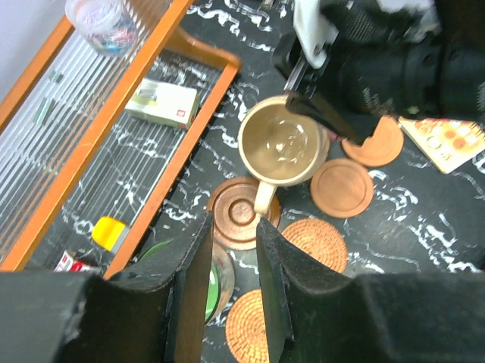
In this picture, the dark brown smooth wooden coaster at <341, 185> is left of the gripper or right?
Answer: Right.
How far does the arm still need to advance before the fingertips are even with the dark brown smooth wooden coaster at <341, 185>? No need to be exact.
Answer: 196 millimetres.
